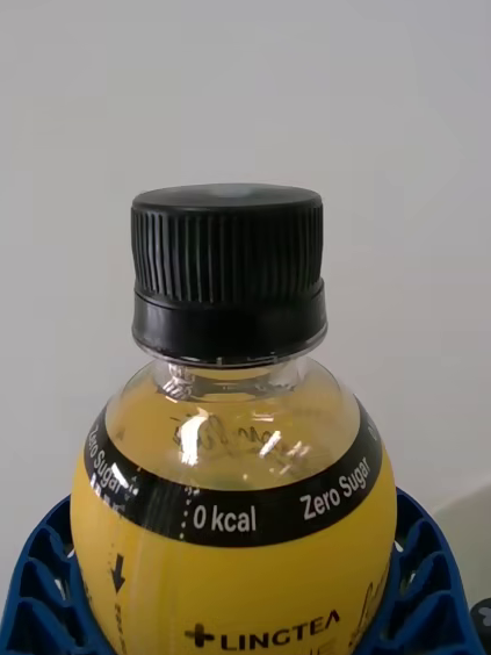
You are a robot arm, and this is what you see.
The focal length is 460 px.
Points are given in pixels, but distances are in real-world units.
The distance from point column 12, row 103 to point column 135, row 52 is 4 inches.
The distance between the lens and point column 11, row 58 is 14 inches.
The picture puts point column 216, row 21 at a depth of 14 inches.
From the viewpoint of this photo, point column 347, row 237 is 15 inches away.
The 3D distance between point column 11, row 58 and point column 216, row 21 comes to 7 inches.
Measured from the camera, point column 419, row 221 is 14 inches away.
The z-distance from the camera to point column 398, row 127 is 14 inches.
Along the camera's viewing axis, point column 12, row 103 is 14 inches out.
